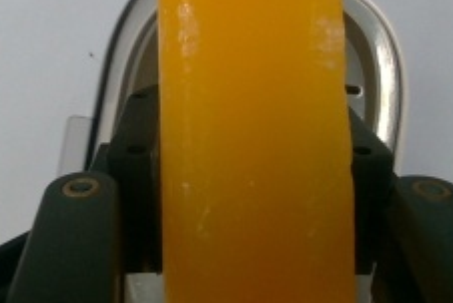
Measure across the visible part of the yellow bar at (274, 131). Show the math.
Physical size ≈ 3.3 cm
Edges: (160, 134), (347, 130)
Size in the image = sqrt((347 - 160)^2 + (134 - 130)^2) = 187 px
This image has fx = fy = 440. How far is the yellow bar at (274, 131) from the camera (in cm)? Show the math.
Distance from the camera = focal length * physical size / size in the image = 440 * 3.3 / 187 = 7.8 cm
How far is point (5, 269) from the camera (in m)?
0.07
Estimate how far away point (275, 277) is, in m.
0.07
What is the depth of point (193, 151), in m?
0.07
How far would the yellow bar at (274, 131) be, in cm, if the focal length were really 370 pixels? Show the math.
Distance from the camera = focal length * physical size / size in the image = 370 * 3.3 / 187 = 6.5 cm
